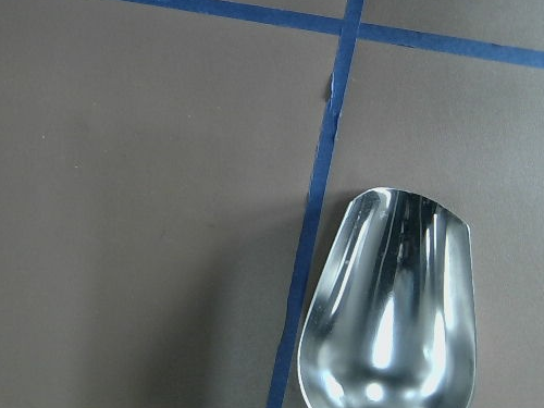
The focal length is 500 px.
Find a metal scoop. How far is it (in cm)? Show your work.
Location: (387, 358)
Edge pixels: (308, 312), (473, 312)
Apparent size = 473 - 308 = 165 px
Physical size ~ 9.5 cm
Distance = focal length * physical size / apparent size = 500 * 9.5 / 165 = 28.8 cm
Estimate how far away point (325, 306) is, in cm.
29.8
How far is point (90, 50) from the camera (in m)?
0.33
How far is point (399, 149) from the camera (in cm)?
31.1
